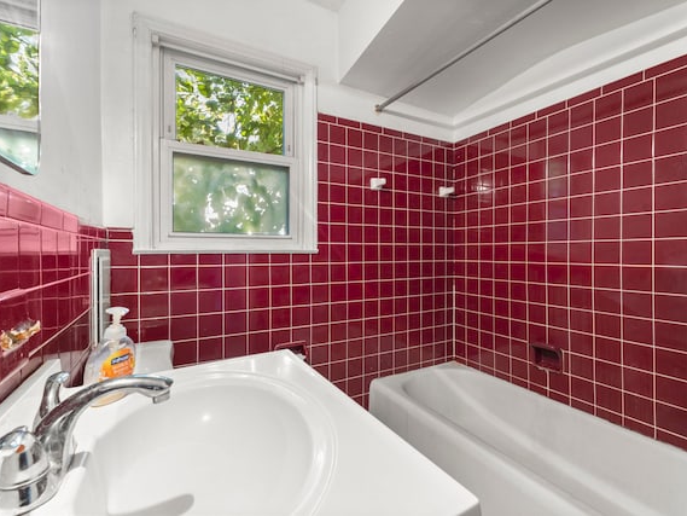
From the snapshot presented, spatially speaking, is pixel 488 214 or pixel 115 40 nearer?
pixel 115 40

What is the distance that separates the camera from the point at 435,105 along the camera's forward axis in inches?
74.3

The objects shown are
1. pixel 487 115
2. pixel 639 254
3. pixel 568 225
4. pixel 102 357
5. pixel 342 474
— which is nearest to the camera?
pixel 342 474

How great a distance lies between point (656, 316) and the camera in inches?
46.9

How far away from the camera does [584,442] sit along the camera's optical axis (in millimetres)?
1340

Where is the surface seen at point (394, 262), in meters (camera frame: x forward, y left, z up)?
(1.83, -0.30, -0.03)

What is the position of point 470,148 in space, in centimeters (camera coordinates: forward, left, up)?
(194, -80, 69)

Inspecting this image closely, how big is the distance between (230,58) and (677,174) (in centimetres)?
190

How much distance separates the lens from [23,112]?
0.53 metres

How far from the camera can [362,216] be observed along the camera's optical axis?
5.67 feet

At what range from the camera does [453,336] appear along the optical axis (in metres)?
2.06

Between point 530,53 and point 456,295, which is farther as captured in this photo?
point 456,295

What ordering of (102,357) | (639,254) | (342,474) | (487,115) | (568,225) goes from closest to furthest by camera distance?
(342,474)
(102,357)
(639,254)
(568,225)
(487,115)

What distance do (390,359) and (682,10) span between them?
1938 millimetres

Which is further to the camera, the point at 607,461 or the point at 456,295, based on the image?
the point at 456,295

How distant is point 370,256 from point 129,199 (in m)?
1.11

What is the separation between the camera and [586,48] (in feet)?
4.53

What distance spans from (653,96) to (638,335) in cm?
96

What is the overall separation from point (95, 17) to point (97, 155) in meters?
0.49

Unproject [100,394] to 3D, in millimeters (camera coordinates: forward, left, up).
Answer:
(443, 325, -184)

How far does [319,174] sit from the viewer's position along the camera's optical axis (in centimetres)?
162

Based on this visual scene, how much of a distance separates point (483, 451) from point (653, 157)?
1303 mm

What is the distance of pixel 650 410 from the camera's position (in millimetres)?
1222
